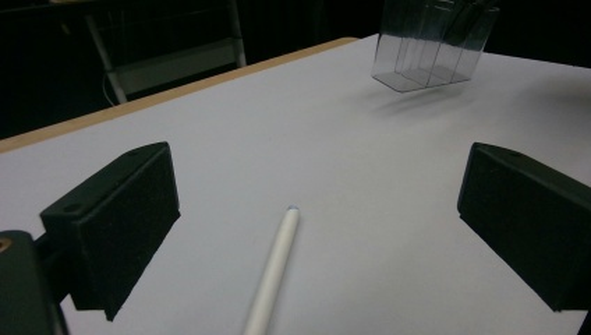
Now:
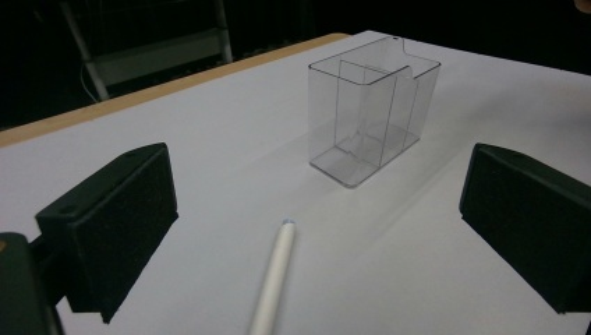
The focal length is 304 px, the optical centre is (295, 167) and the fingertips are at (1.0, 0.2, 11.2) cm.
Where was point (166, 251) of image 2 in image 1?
[170, 251]
